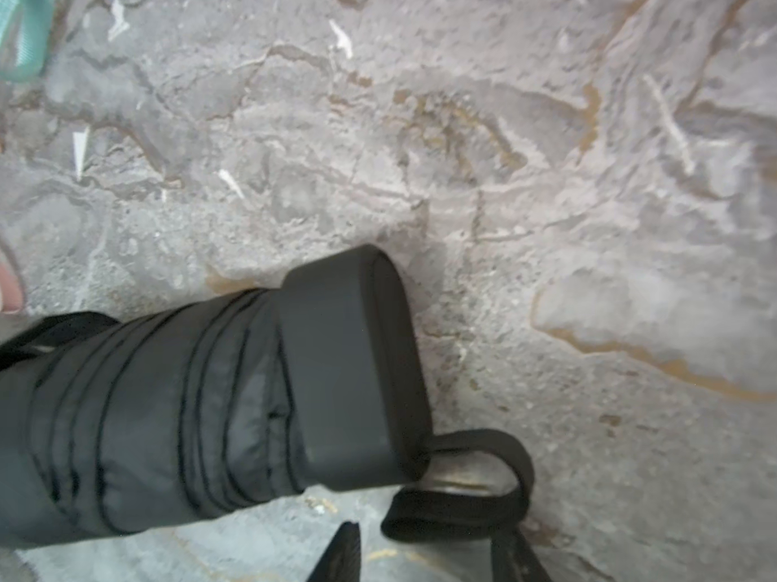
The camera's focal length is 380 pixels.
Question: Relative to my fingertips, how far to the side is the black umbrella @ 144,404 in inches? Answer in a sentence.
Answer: The side-to-side move that centers the gripper on the black umbrella @ 144,404 is 3.0 inches left.

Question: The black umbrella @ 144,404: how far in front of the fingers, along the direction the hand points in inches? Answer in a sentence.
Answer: The remaining forward travel before the fingers are even with the black umbrella @ 144,404 is 0.7 inches.

